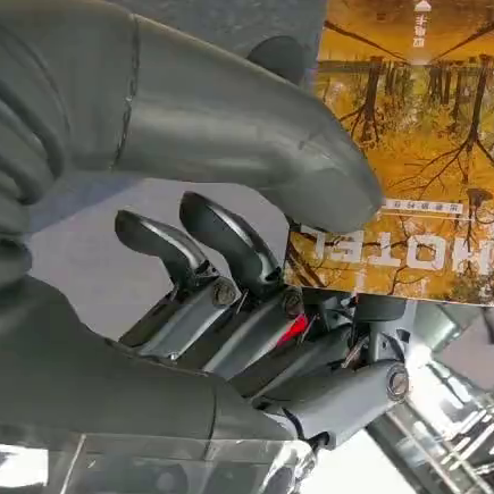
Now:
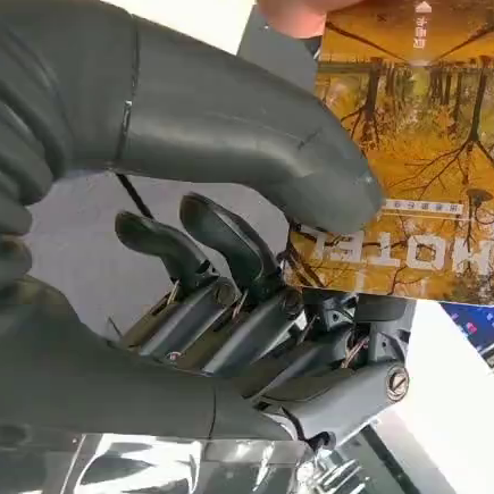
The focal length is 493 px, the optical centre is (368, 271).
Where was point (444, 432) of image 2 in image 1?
out of view
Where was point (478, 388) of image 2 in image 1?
out of view
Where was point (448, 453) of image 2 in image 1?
out of view
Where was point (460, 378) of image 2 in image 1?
out of view
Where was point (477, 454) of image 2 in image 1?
out of view
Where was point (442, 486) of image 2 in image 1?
out of view
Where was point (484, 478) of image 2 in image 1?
out of view
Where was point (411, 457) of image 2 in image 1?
out of view
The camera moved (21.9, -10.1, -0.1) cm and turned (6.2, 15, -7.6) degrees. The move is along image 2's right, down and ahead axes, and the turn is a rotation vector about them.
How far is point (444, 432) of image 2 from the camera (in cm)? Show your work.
Match in image 1: out of view, so can't triangulate
Depth by eye ≈ 372.3 cm
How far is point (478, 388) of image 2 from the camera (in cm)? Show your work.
Match in image 1: out of view, so can't triangulate
Depth by eye ≈ 407.2 cm
